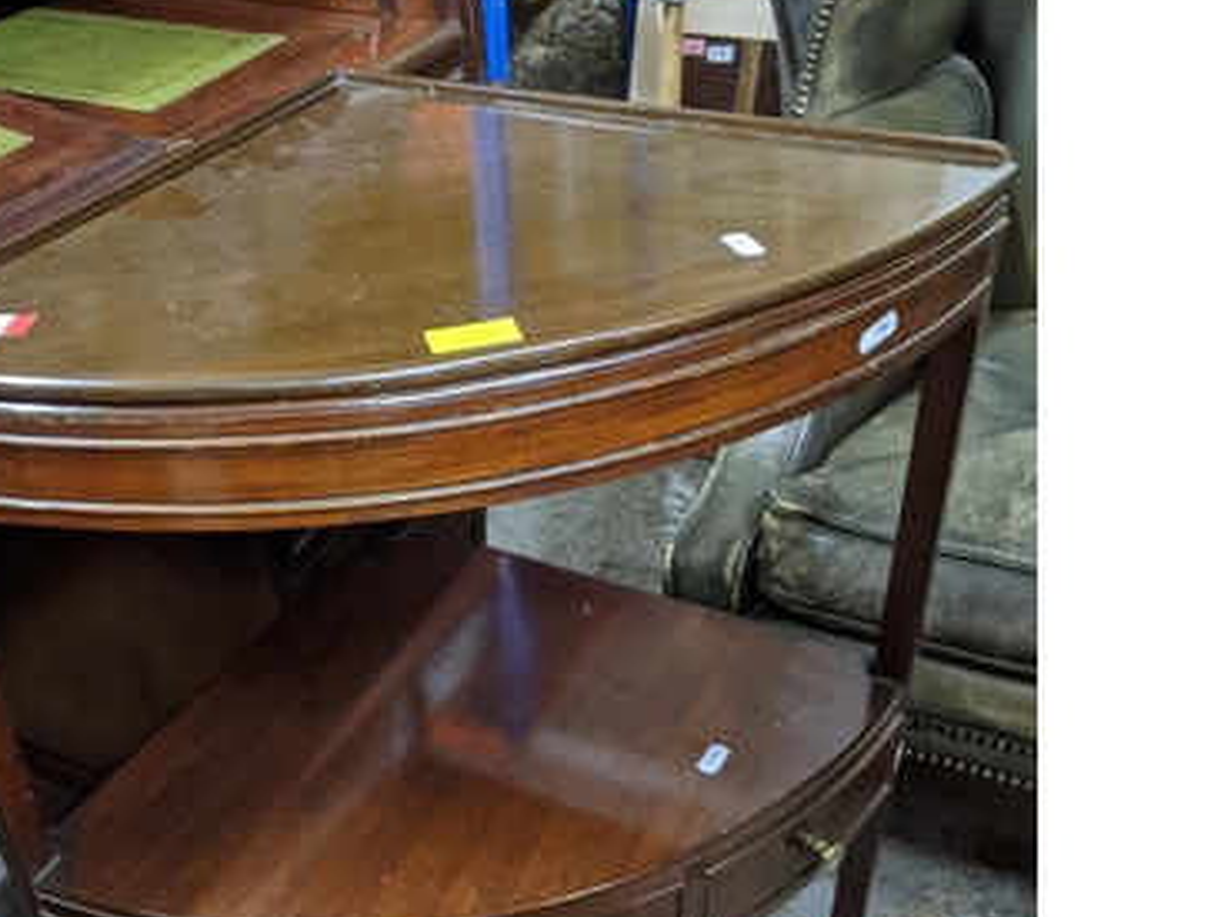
For my depth test, please say which of the table top at pixel column 422, row 245 and the green felt writing surface at pixel column 95, row 58 is the farther object.

green felt writing surface

For my depth test, please say which of the lower shelf at pixel column 462, row 805 and pixel column 999, row 101 is the farther object.

pixel column 999, row 101

I want to know how far the table top at pixel column 422, row 245 is from the green felt writing surface at pixel column 95, row 58. Give it in centimetres.

44.0

From the viewpoint of this shot, is pixel column 882, row 475 under 300 cm away?

Yes.

